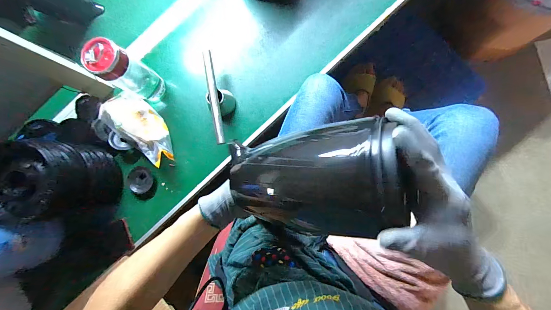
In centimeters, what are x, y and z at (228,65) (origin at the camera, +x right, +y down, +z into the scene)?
(-10.9, -21.0, 59.5)

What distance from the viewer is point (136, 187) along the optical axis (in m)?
0.579

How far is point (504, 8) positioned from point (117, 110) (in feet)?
4.418

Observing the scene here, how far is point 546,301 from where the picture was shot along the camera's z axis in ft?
3.845

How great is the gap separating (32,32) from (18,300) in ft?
2.242

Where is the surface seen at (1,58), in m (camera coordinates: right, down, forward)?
(-0.614, -0.216, 0.570)

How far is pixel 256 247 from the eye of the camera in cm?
46.7

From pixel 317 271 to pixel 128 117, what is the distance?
0.492 metres

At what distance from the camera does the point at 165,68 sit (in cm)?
60.7

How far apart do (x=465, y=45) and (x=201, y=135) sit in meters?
1.145

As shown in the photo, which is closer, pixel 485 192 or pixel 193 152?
pixel 193 152

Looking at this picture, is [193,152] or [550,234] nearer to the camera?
[193,152]

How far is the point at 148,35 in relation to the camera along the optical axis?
0.597 metres

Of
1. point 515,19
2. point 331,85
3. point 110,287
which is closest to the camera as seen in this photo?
point 110,287

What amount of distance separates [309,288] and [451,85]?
107.2cm

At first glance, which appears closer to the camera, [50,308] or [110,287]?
[110,287]

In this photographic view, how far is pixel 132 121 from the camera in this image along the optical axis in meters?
0.551

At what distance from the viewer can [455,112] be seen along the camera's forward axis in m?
0.446

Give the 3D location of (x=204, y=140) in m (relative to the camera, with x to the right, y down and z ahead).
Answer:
(-0.171, -0.035, 0.614)

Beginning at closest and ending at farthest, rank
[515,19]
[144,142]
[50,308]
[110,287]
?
[110,287], [144,142], [50,308], [515,19]

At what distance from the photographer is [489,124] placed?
41.4cm

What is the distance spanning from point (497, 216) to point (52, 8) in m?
1.838

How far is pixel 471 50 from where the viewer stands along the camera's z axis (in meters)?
1.064
